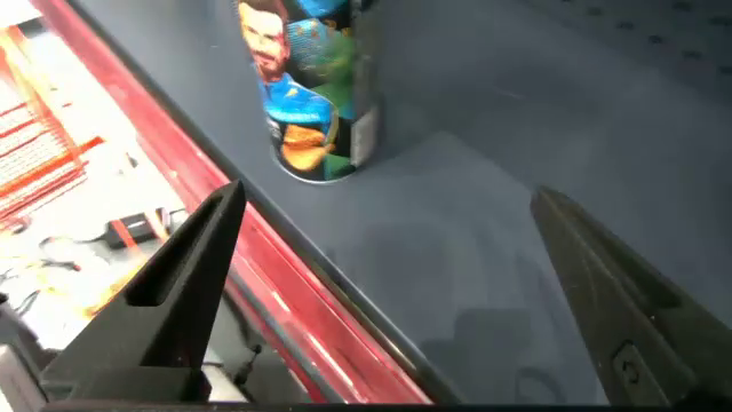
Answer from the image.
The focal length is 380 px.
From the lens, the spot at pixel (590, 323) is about 91 mm away.
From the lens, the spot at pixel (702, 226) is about 210 mm away.
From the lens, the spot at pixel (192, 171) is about 247 mm away.
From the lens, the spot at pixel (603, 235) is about 94 mm away.
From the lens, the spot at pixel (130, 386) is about 60 mm away.
